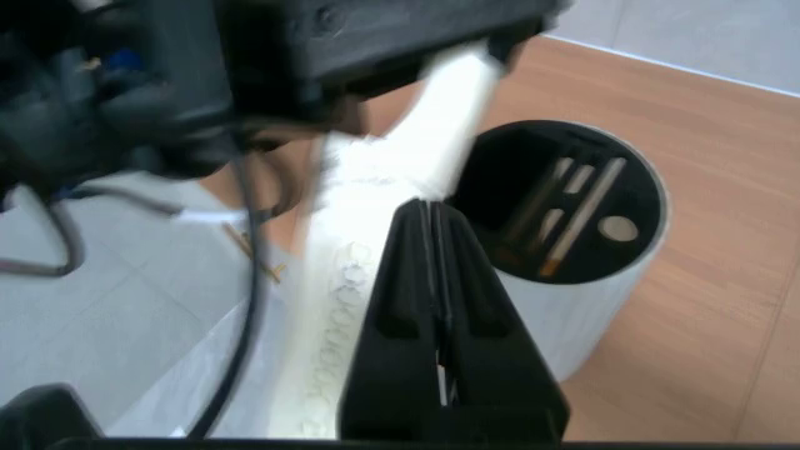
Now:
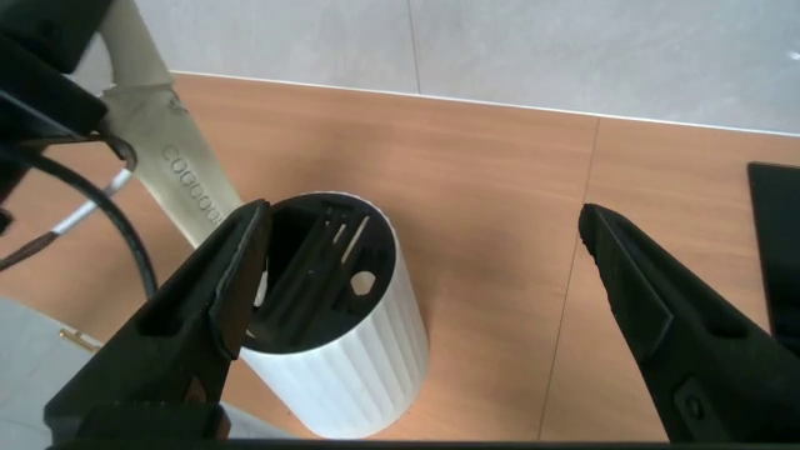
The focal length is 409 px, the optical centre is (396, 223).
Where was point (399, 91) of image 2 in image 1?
[584, 43]
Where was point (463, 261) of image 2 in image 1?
hidden
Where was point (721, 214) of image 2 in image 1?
out of view
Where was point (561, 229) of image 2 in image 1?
[781, 232]
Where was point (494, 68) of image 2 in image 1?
[724, 29]
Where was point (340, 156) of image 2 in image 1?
[507, 102]
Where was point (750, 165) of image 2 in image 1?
out of view
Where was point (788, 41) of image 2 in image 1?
out of view
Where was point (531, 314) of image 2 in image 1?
[731, 316]
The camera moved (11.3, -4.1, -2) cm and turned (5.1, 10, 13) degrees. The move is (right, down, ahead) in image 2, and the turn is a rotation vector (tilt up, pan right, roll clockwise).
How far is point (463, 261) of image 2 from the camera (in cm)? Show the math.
In image 1: hidden, so can't triangulate
Depth ~ 50.1 cm
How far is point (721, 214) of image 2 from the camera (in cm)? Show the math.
In image 1: out of view, so can't triangulate
Depth ~ 47.8 cm
